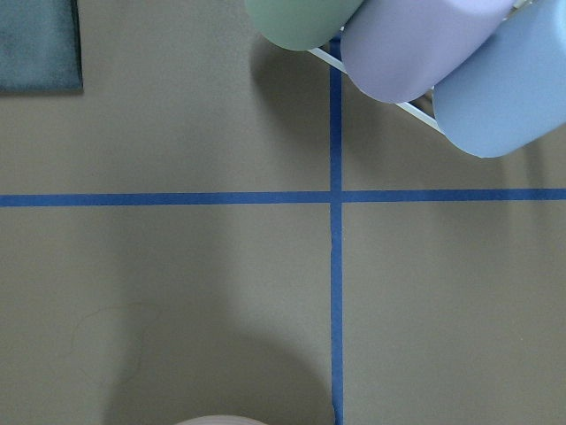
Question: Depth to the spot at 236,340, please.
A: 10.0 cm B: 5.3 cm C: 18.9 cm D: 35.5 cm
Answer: D

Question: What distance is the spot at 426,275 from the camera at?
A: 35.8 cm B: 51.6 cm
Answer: A

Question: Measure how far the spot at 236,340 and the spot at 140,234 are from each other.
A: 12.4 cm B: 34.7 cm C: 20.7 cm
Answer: A

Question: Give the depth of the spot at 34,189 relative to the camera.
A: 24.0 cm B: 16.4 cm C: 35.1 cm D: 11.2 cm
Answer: C

